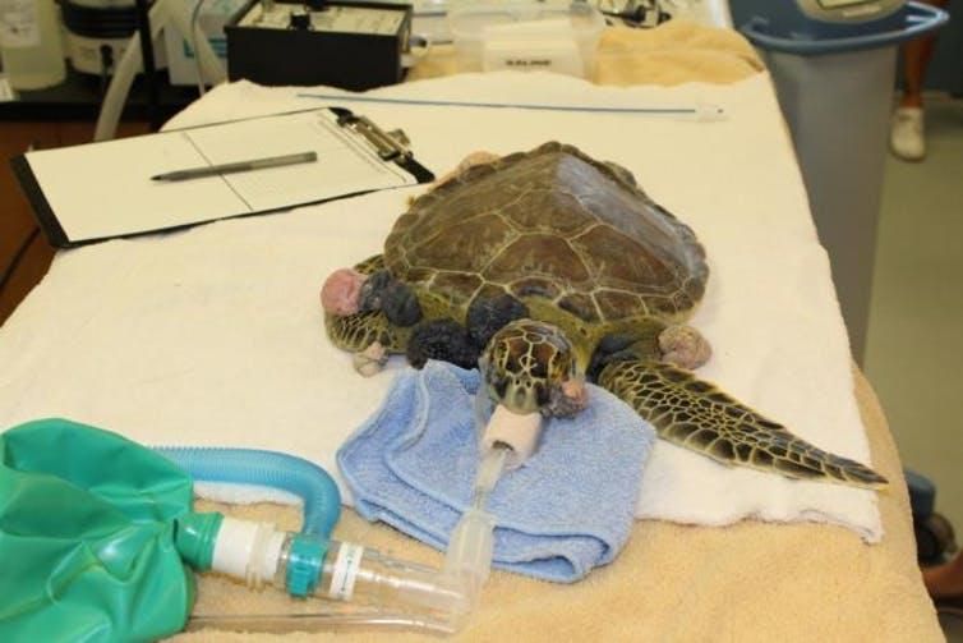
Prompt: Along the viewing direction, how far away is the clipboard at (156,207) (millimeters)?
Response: 1250 millimeters.

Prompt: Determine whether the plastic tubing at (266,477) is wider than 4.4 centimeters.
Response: No.

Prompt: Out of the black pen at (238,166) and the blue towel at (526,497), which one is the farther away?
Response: The black pen.

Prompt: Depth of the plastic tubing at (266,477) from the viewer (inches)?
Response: 37.7 inches.

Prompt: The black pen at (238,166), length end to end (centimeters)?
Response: 13.1 centimeters.

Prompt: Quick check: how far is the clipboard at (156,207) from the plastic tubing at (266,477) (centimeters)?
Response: 36.1 centimeters.

